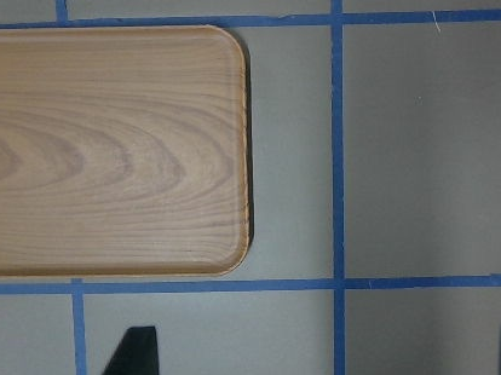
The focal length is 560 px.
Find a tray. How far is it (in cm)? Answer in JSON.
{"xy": [73, 153], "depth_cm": 50.8}
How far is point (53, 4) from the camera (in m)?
0.497
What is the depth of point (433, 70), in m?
0.499
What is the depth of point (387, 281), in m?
0.518
